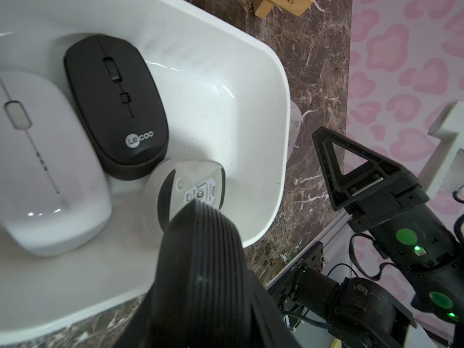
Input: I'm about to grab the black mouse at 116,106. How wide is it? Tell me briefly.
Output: Just about 5.7 cm.
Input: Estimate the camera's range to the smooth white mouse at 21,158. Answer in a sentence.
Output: It's roughly 11.5 cm from the lens.
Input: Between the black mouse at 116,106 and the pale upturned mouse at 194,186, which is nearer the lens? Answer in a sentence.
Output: I'd say the black mouse.
